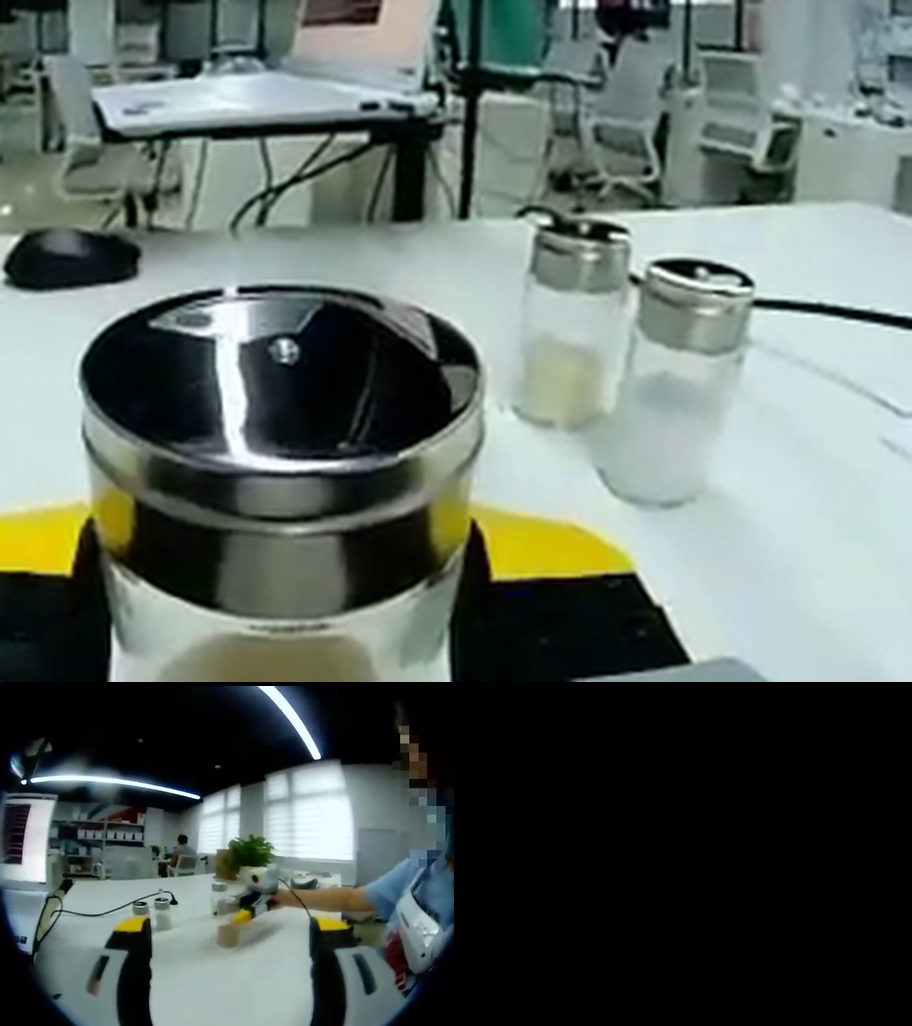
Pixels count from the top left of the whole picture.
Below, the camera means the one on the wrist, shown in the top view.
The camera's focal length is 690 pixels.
Q: Please identify which of pixel (643, 149) and the mouse at (64, 260) is nearest the camera. Return JSON.
A: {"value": "mouse at (64, 260)"}
Q: What's the front-to-back distance from pixel (283, 638) to pixel (832, 116), relative to the camera? Give it in mm. Roughly is fine. Return JSON.
A: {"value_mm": 2925}
Q: Tell me the distance between the camera and pixel (342, 429). Give it in mm. Roughly is fine. Return JSON.
A: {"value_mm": 79}
Q: distance camera pixel (31, 651)
Give it in mm. Roughly is fine. Return JSON.
A: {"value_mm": 63}
Q: Length of the straight line joining the mouse at (64, 260) and pixel (283, 638)? Give it in mm. Roughly is fine. Return JSON.
A: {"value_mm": 426}
